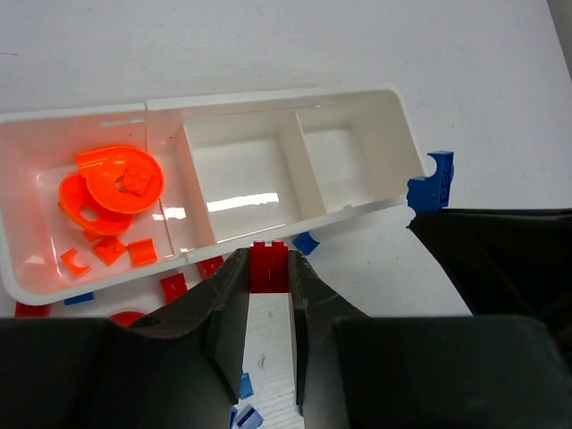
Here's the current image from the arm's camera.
Input: Depth to pixel (92, 167), please.
A) 22.2 cm
B) 31.7 cm
C) 15.5 cm
Output: A) 22.2 cm
Input: What's the range from the camera to pixel (509, 281)?
A) 16.5 cm
B) 23.5 cm
Output: A) 16.5 cm
Input: Pick the nearer of pixel (340, 311) and pixel (44, 222).
A) pixel (44, 222)
B) pixel (340, 311)
Output: B) pixel (340, 311)
Input: So how far away from us is pixel (193, 180) in this picture?
A) 11.0 cm
B) 23.8 cm
C) 2.4 cm
D) 5.1 cm
Output: B) 23.8 cm
Input: Quick one: pixel (508, 198) or pixel (276, 203), which is farther out from the camera?
A) pixel (276, 203)
B) pixel (508, 198)
Output: B) pixel (508, 198)
Input: Pixel (193, 180) and pixel (92, 167): distance?
A) 6.3 cm
B) 21.7 cm
C) 11.7 cm
Output: A) 6.3 cm
Input: Distance, pixel (340, 311) to pixel (509, 281)?
A) 37.2 cm
B) 12.6 cm
C) 21.6 cm
D) 64.1 cm
Output: B) 12.6 cm
